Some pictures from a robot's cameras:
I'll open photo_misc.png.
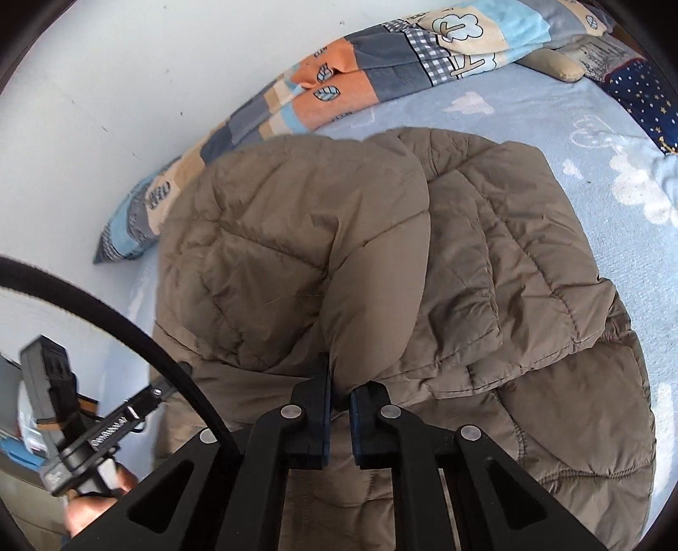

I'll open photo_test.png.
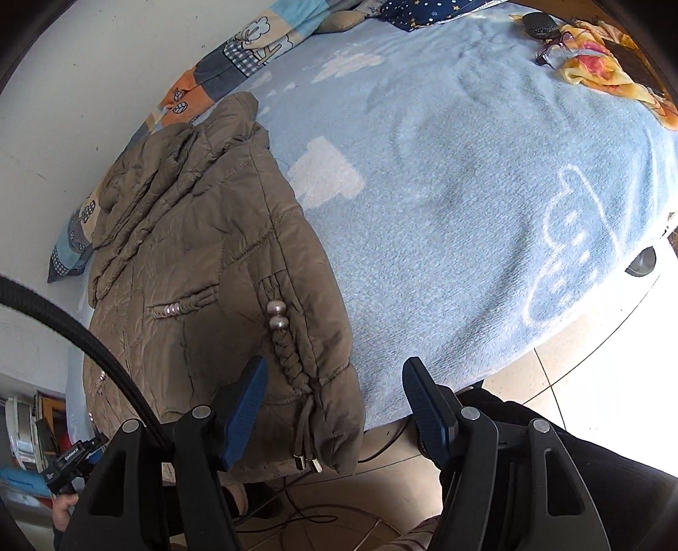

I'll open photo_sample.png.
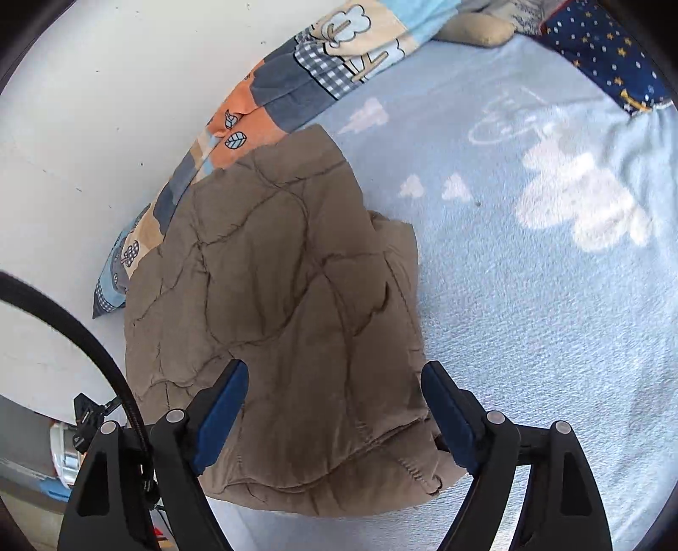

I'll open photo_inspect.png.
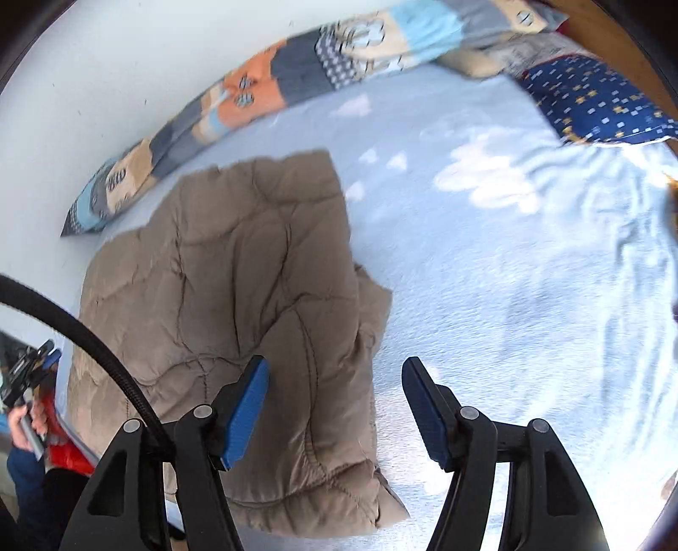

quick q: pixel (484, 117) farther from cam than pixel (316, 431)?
yes
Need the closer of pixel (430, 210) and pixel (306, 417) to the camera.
pixel (306, 417)
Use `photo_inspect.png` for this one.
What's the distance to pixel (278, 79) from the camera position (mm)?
423 millimetres
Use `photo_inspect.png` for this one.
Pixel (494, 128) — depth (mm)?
303 millimetres
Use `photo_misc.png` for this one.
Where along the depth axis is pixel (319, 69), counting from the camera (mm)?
404 millimetres
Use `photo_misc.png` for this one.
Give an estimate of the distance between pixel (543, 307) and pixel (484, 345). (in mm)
48 millimetres
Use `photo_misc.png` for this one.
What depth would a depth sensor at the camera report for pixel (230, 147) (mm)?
522 millimetres
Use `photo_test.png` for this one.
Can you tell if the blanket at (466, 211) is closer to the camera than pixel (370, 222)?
yes
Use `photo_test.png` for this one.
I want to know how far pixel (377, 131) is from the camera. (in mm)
207 millimetres
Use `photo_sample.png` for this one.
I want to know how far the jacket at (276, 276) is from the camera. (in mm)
173 millimetres
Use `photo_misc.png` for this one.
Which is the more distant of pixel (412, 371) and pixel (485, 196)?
pixel (485, 196)
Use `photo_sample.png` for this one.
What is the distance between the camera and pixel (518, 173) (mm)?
173 millimetres
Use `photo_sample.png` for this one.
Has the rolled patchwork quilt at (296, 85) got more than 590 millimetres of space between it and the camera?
no
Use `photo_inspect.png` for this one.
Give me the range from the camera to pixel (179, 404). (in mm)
177 millimetres
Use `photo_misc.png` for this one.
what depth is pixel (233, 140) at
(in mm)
514 millimetres
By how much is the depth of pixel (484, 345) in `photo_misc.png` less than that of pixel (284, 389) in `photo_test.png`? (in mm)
28 millimetres
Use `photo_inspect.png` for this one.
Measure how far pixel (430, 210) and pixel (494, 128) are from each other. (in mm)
228 millimetres
